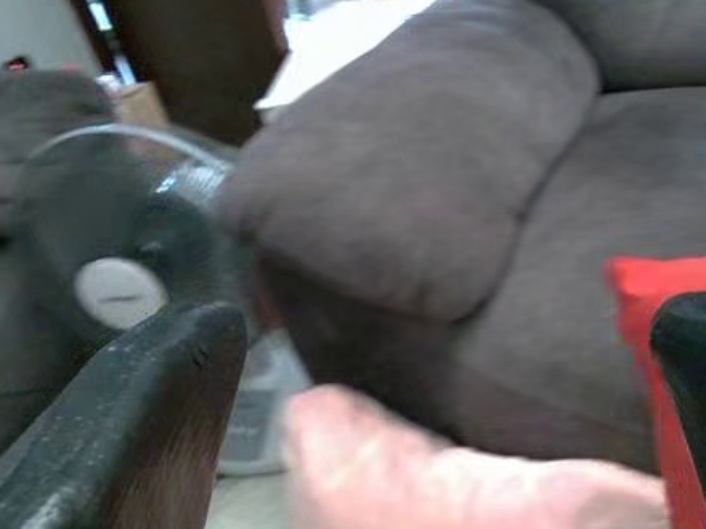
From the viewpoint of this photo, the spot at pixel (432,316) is 22 inches away.
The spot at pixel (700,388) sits 3 inches from the camera.
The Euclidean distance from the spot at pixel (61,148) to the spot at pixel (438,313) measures 19 inches.
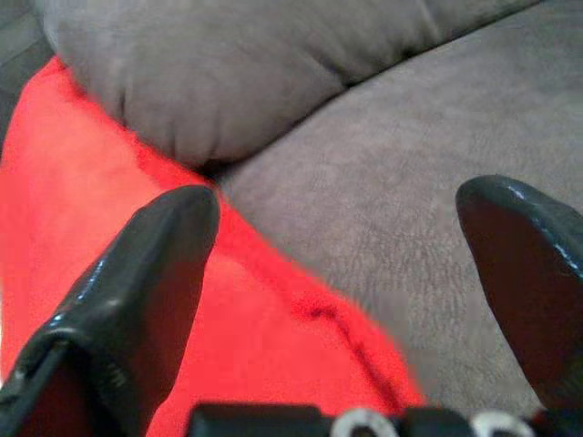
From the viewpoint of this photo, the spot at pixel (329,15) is 10 inches away.
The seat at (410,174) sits 8 inches from the camera.
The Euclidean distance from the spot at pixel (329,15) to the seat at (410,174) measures 5 inches.
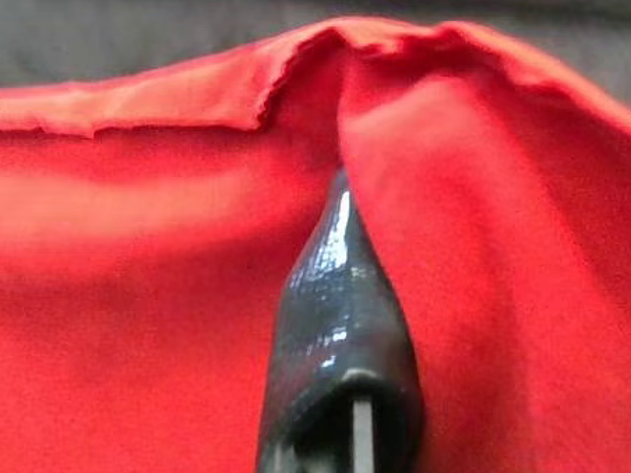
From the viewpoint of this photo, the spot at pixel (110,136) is 4 inches away.
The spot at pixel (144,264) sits 4 inches from the camera.
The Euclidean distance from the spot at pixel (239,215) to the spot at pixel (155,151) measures 1 inch.
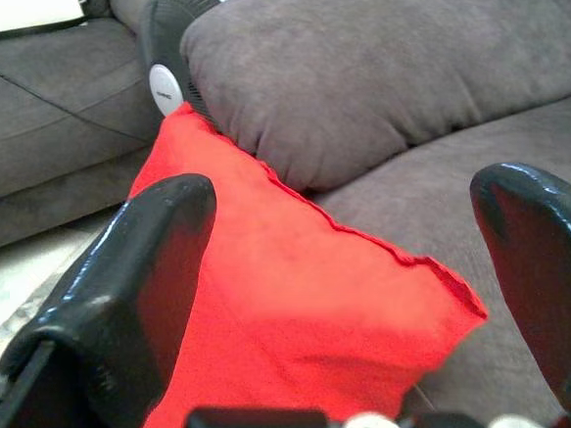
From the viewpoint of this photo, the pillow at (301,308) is 9 inches away.
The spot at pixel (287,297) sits 9 inches from the camera.
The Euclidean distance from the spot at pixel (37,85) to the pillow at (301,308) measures 32 inches.
